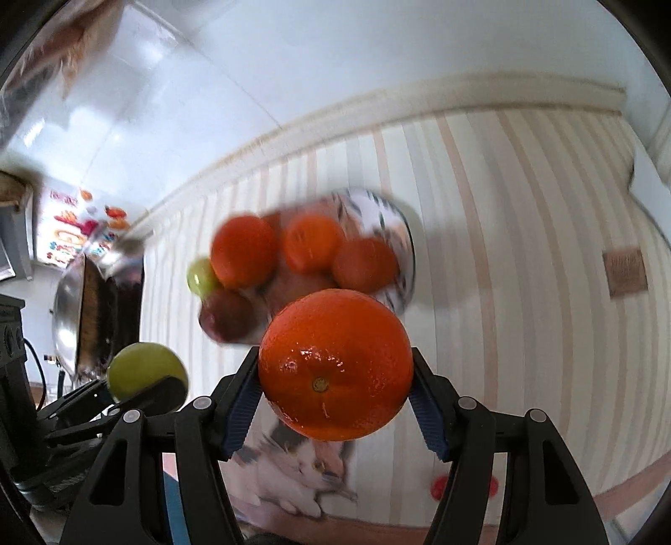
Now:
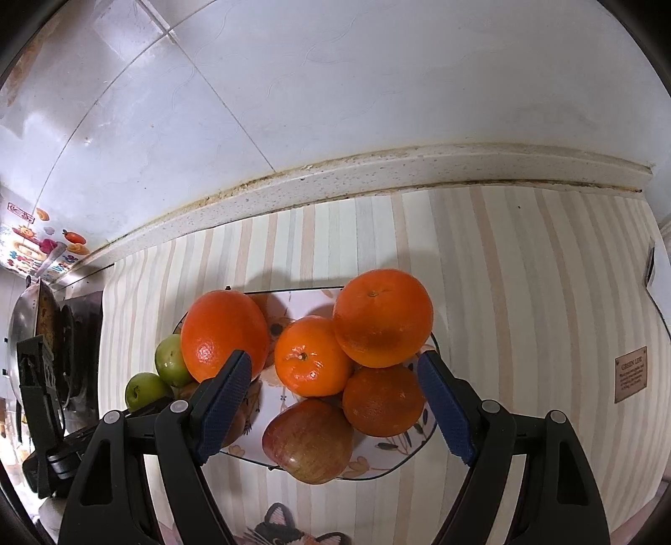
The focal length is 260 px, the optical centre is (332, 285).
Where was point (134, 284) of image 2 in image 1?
[172, 240]
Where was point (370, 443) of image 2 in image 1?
hidden
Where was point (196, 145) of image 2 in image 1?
[218, 115]
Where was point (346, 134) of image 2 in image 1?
[328, 91]
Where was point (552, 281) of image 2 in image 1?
[520, 183]
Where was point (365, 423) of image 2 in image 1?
[347, 285]
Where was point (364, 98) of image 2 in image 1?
[333, 62]
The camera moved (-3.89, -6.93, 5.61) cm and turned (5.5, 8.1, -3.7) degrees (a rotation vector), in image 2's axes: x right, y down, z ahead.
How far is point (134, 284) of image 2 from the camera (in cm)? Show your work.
Match in image 1: (172, 240)
Lens distortion: too large to triangulate
Depth ≈ 34.7 cm
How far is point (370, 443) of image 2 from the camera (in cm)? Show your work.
Match in image 1: hidden, so can't triangulate
Depth ≈ 18.0 cm
